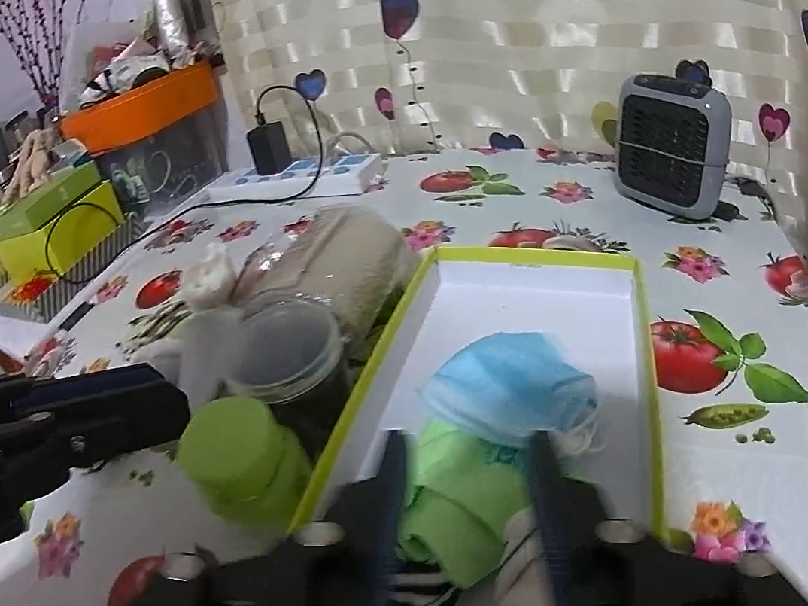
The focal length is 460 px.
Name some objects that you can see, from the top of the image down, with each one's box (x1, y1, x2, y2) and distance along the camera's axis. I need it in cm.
1. plastic bin with orange lid: [60, 62, 225, 217], 58.7 cm
2. gray fan heater: [617, 75, 732, 219], 37.2 cm
3. black power adapter: [247, 116, 293, 175], 54.1 cm
4. white power strip: [203, 154, 387, 202], 52.3 cm
5. beige plastic-wrapped package: [234, 206, 417, 345], 30.0 cm
6. yellow green box: [291, 245, 665, 534], 32.1 cm
7. blue face mask: [421, 333, 599, 454], 22.7 cm
8. green-lidded jar: [177, 397, 311, 528], 17.7 cm
9. green cloth: [399, 419, 530, 588], 19.3 cm

